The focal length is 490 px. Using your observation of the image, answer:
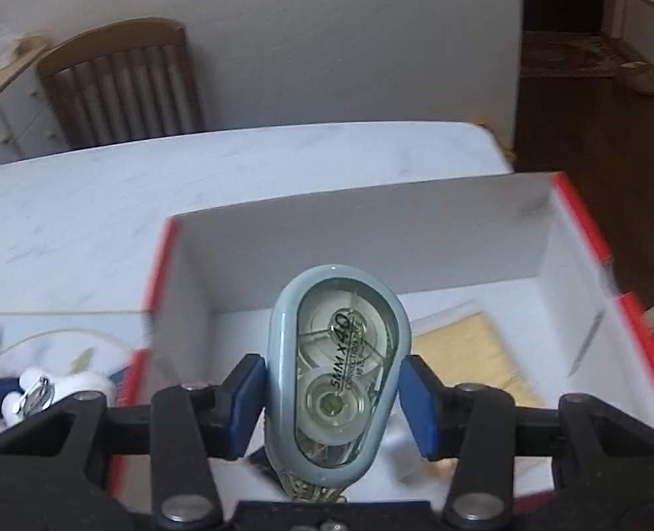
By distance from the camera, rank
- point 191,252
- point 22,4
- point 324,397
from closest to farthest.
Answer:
point 324,397, point 191,252, point 22,4

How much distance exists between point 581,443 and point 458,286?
321 mm

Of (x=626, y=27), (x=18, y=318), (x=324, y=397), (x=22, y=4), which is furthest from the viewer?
(x=626, y=27)

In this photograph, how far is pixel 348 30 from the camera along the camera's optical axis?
44.63 inches

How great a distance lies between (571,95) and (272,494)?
2.345m

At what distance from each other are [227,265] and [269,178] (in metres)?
0.192

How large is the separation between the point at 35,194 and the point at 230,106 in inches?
30.88

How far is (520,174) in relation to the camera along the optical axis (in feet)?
1.028

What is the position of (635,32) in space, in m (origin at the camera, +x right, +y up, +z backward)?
(1.736, 1.303, -2.156)

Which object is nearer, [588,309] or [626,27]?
[588,309]

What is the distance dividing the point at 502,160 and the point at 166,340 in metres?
0.390

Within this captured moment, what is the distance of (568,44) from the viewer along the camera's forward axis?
2.398 meters

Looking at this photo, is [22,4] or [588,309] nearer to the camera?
[588,309]

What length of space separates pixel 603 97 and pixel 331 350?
96.65 inches

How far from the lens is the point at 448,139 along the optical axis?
54.1 centimetres

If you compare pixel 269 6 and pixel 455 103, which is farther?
pixel 455 103

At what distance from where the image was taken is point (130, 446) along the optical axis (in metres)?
0.087

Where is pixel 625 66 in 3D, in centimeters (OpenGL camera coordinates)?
(155.8, 102.9, -208.6)

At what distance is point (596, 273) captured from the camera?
26.1 cm

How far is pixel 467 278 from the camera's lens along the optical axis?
1.245ft

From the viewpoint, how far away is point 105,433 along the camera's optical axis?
8.2 centimetres

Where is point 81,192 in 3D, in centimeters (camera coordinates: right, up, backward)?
(-31.2, 9.1, -56.9)

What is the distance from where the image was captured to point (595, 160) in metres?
1.689
